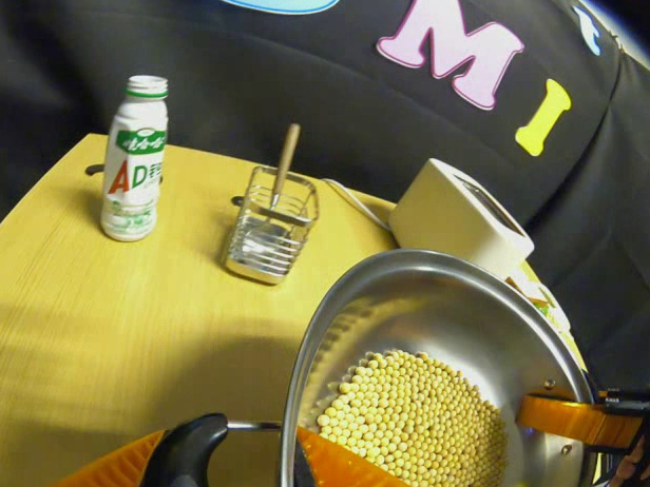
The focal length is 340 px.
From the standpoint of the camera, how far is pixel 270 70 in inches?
21.68

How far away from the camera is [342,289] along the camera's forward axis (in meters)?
0.155

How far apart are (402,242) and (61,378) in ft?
1.717

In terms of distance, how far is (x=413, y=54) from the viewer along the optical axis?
0.594 metres

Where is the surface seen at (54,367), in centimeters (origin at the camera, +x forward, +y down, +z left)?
(17.6, 10.4, 19.8)

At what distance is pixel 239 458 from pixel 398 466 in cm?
11.7

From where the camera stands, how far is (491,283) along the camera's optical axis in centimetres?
23.0

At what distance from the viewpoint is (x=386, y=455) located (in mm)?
164

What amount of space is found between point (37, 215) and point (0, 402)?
0.845 ft

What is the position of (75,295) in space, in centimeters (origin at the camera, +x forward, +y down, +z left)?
(23.6, 4.9, 21.9)

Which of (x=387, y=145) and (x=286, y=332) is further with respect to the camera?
(x=387, y=145)

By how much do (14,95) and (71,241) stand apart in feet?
1.413

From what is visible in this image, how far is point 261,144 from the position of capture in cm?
65.2

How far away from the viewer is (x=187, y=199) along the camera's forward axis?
1.423ft

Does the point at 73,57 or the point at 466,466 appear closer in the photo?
the point at 466,466

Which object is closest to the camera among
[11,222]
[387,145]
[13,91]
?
[11,222]

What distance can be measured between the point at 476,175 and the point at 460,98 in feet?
0.848

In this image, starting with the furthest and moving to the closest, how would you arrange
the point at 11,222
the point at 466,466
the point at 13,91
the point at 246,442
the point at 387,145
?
the point at 387,145 > the point at 13,91 > the point at 11,222 > the point at 246,442 > the point at 466,466

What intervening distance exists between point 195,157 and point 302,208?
0.967ft

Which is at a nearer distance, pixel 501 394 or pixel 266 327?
pixel 501 394

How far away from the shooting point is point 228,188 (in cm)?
50.5

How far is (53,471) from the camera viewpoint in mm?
114

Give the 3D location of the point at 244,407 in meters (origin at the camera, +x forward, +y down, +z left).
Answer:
(0.234, 0.148, 0.058)
